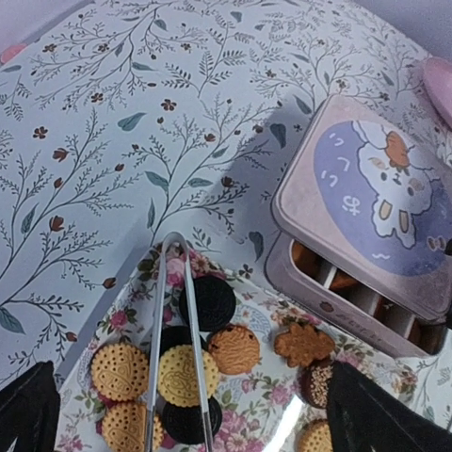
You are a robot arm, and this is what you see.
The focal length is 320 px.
If you cut the picture in two and binned the half with the lid at pixel (368, 198), which half, right or left, did you bin?
Right
If this photo were rotated a quarter turn anticlockwise, which part would the lid at pixel (368, 198) end up in, bottom or top?
Top
Looking through the wrist camera, on which side of the gripper would you not find the brown leaf-shaped biscuit at pixel (301, 344): left or right?
Left
Is the brown leaf-shaped biscuit at pixel (301, 344) lost if only the right half of the frame is kept?
No
